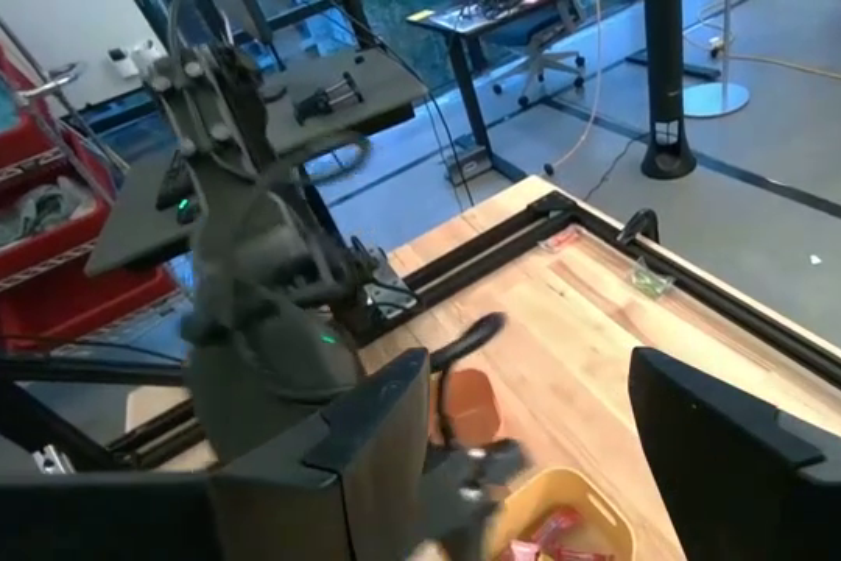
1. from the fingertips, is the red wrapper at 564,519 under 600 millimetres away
Yes.
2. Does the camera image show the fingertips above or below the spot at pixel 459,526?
Above.
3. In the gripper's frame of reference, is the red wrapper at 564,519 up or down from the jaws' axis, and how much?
Down 304 millimetres.
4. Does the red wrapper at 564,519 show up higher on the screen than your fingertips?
No.
